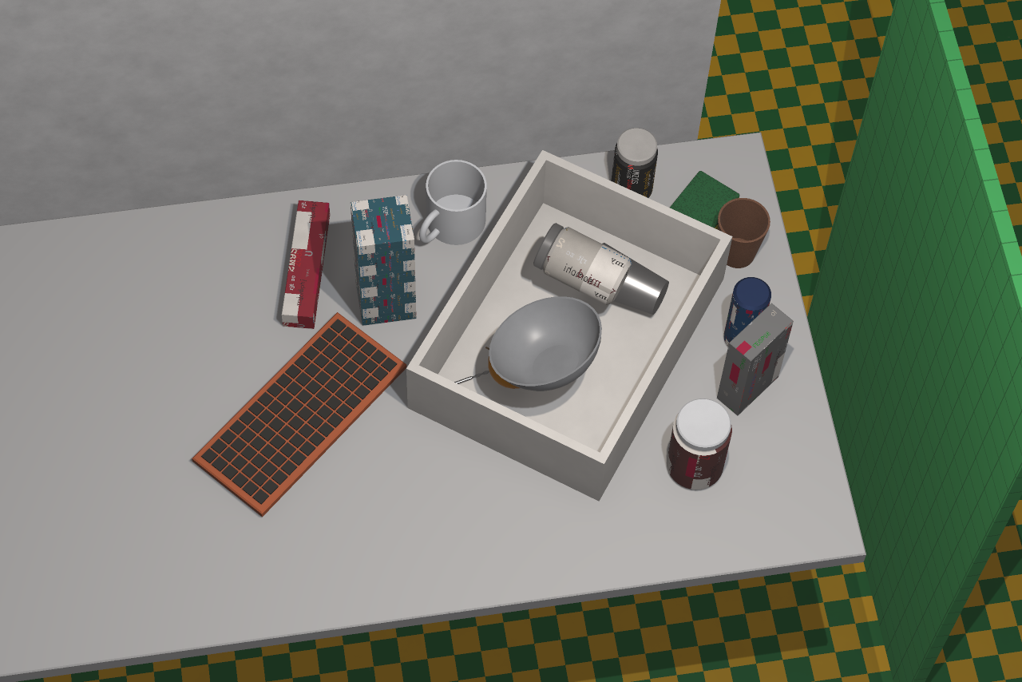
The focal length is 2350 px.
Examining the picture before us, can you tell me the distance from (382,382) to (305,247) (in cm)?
23.5

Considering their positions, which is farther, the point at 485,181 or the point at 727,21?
the point at 727,21

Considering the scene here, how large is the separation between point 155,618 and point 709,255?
92.5 centimetres

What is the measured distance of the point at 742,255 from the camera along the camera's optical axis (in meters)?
3.367

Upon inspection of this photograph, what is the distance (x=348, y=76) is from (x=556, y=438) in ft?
2.926

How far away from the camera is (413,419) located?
10.773ft

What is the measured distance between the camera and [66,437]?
3.258 m

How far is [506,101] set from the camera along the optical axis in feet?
12.789

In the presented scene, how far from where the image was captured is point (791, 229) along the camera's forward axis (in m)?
4.225

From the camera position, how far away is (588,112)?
3967mm

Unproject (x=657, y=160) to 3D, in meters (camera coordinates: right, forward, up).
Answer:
(0.218, 3.496, 0.269)

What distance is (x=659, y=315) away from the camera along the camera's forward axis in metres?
3.368

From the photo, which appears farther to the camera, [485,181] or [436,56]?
[436,56]

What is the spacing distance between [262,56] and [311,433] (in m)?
0.723

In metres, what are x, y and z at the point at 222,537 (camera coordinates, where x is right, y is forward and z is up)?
(-0.391, 3.193, -0.266)

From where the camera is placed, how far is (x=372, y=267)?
10.534 feet

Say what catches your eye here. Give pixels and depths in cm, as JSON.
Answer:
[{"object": "can", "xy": [746, 305], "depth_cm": 322.9}, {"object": "jar", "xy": [582, 263], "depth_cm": 325.1}]
